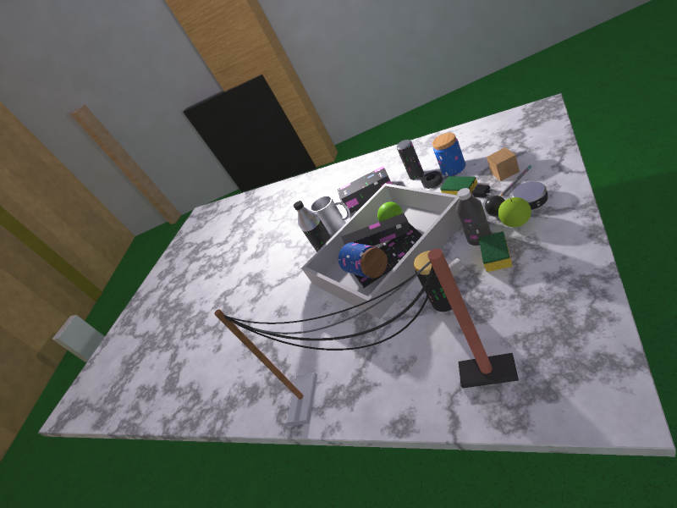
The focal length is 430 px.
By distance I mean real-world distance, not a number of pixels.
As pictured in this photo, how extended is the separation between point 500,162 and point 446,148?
176 millimetres

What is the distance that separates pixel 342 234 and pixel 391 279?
0.301 meters

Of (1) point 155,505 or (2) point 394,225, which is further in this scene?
(1) point 155,505

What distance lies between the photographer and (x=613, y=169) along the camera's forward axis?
6.552ft

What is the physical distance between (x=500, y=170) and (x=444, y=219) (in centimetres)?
25.1

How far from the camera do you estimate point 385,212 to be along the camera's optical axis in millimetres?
1245

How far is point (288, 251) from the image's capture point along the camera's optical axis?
151.1cm

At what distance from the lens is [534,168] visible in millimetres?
1230

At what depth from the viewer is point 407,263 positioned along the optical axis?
1099 millimetres

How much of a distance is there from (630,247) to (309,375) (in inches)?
55.28

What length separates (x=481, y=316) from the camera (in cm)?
95.4

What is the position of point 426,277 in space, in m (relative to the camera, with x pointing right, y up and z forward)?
(0.192, -0.051, 0.934)

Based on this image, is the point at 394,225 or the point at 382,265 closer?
the point at 382,265

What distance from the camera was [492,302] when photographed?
967 millimetres

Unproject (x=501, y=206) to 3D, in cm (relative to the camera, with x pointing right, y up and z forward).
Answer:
(41.4, 12.2, 108.5)

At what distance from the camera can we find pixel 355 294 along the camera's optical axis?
42.50 inches

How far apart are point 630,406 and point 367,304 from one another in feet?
1.842

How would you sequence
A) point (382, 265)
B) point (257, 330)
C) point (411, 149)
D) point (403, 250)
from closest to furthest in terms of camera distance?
point (257, 330), point (382, 265), point (403, 250), point (411, 149)

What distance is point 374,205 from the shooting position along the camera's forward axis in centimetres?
137.5

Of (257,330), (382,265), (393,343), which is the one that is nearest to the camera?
(257,330)

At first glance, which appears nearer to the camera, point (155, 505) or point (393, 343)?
point (393, 343)

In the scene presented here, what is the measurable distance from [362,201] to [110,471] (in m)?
1.834

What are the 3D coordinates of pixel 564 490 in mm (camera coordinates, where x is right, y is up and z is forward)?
(644, -673, 1213)
